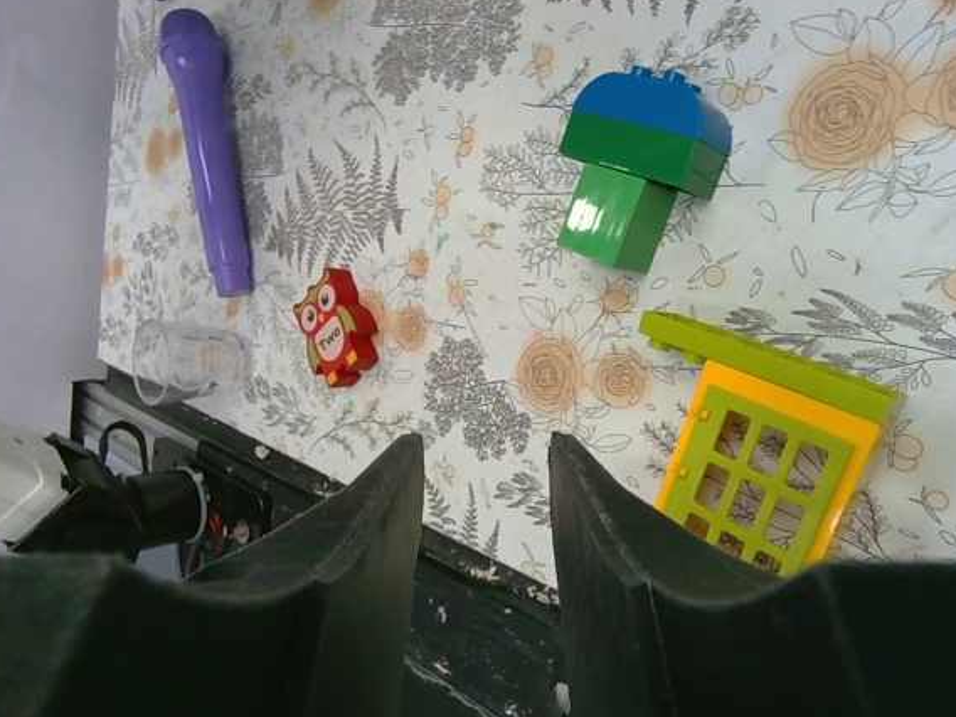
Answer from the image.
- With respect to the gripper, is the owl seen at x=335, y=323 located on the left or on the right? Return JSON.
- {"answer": "left"}
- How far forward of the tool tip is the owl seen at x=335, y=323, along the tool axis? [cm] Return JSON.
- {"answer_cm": 21.2}
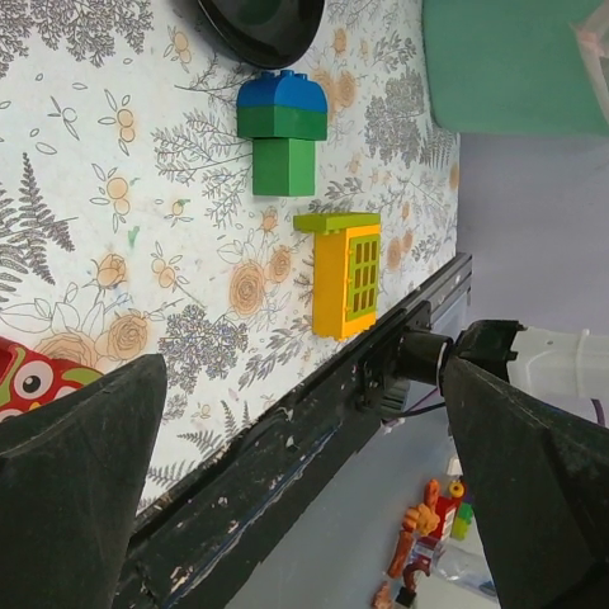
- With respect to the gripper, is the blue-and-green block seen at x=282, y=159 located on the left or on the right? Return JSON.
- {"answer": "left"}
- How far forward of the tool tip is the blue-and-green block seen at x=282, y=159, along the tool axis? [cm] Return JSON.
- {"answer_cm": 21.0}
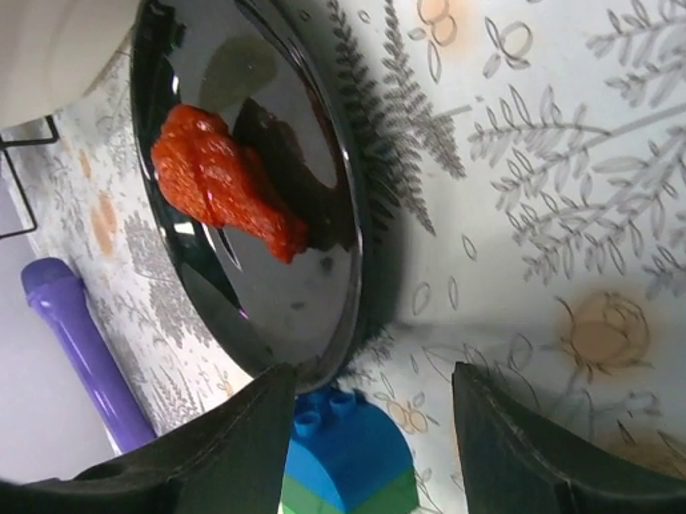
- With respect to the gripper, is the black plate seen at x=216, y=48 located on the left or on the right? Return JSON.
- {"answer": "left"}
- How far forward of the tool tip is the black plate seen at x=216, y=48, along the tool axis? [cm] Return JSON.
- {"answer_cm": 9.9}
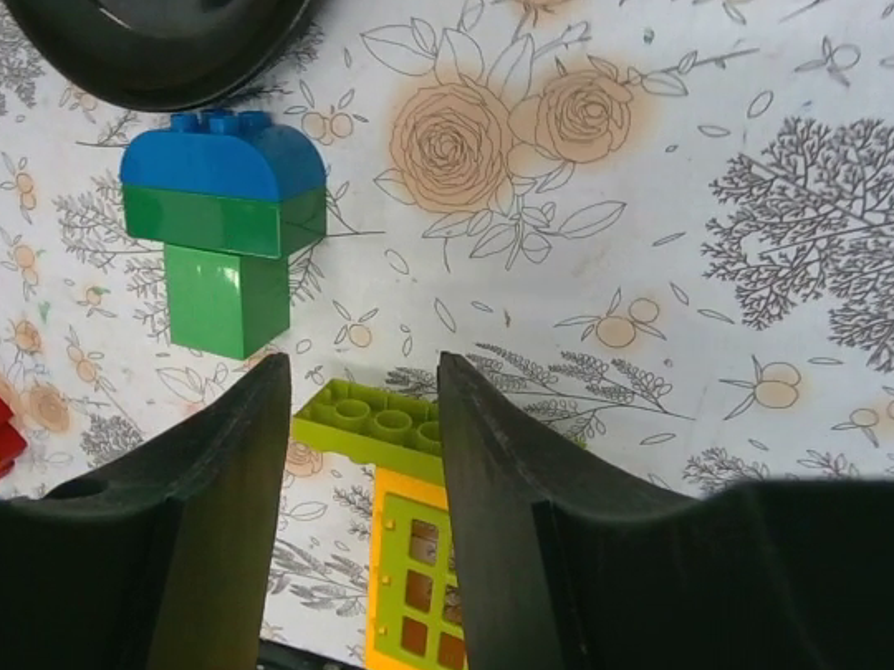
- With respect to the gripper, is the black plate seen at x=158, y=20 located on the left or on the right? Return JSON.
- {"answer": "left"}
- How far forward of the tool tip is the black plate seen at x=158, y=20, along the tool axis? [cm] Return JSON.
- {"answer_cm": 13.5}
